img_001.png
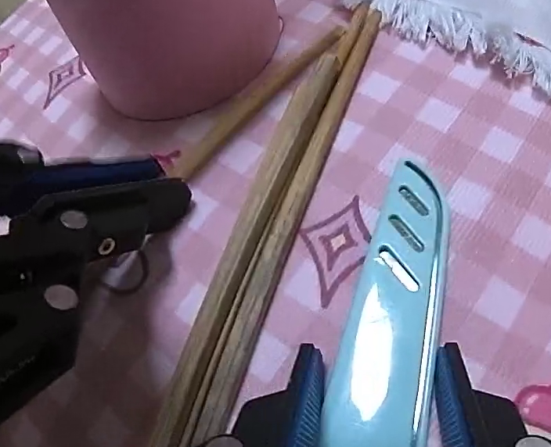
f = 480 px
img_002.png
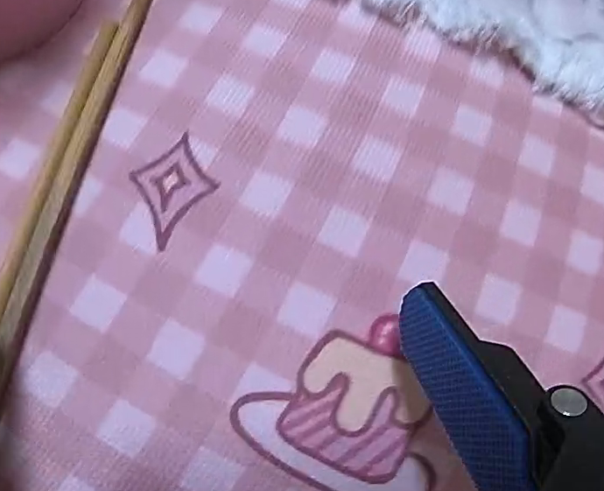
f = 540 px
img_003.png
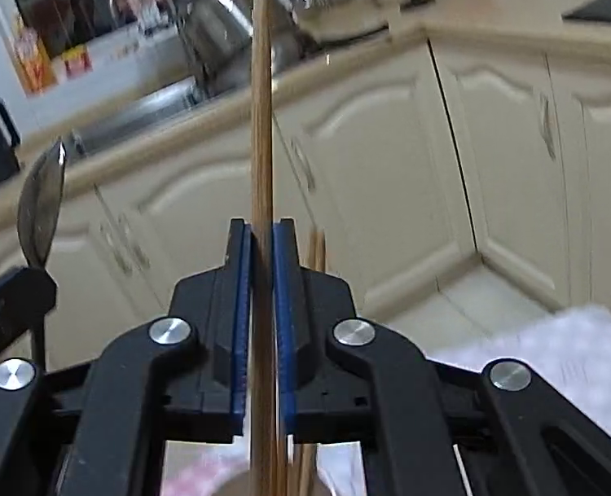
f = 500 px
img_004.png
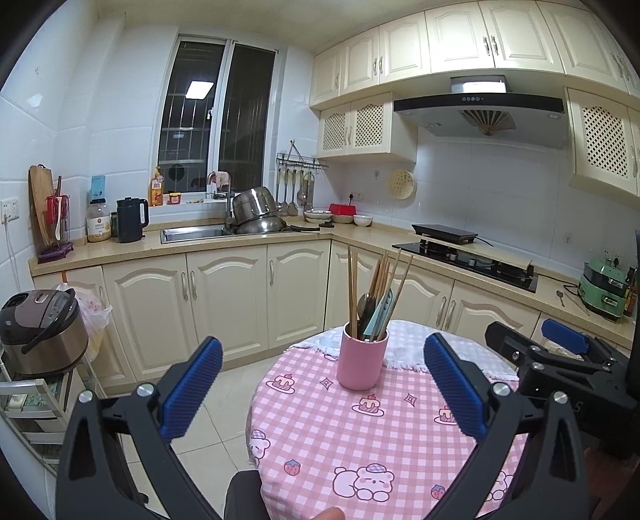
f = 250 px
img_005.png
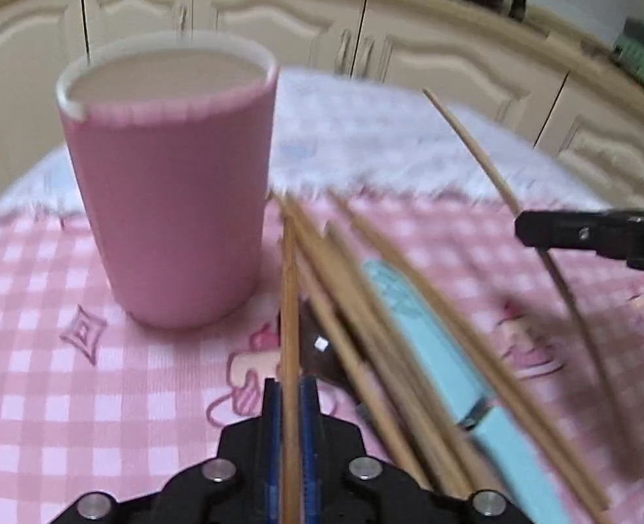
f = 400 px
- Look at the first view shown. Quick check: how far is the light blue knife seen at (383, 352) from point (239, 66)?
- It comes to 113 mm.
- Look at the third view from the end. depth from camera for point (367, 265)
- Around 1369 mm.
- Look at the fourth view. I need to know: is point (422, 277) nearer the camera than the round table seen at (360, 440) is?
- no
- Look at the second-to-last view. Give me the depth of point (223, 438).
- I'd estimate 870 mm.
